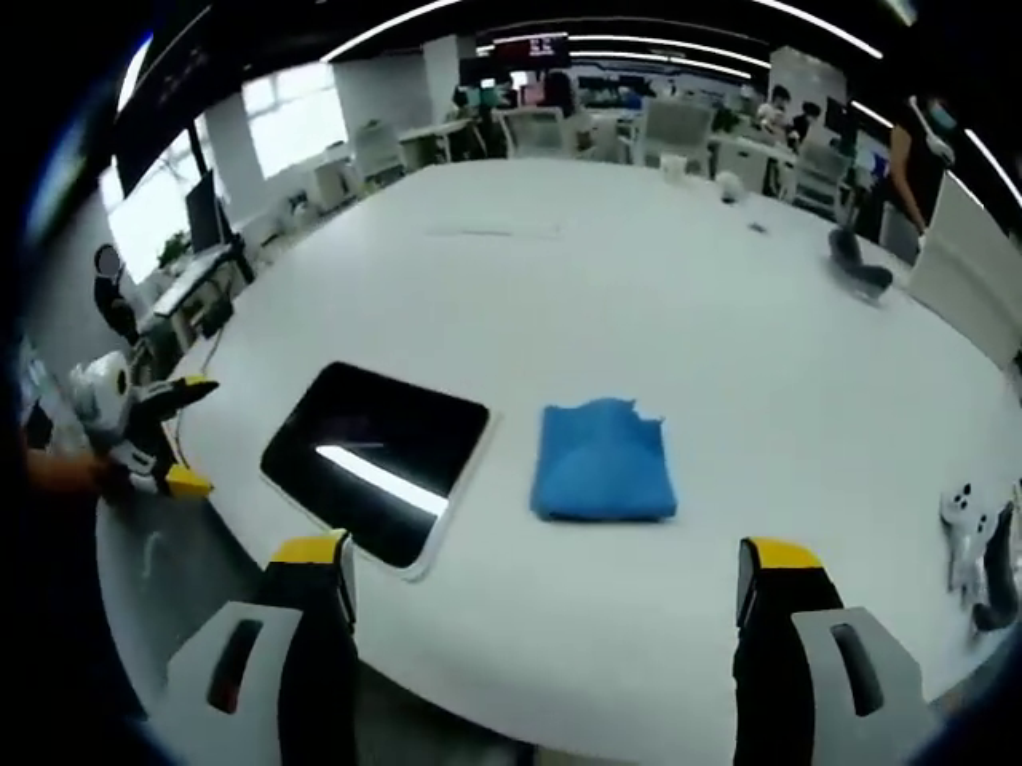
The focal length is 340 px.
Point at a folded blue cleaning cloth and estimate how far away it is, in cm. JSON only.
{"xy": [604, 460], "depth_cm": 23.9}
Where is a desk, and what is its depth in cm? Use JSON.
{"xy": [671, 288], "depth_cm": 40.2}
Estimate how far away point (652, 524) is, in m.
0.222
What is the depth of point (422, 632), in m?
0.182
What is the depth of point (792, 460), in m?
0.235
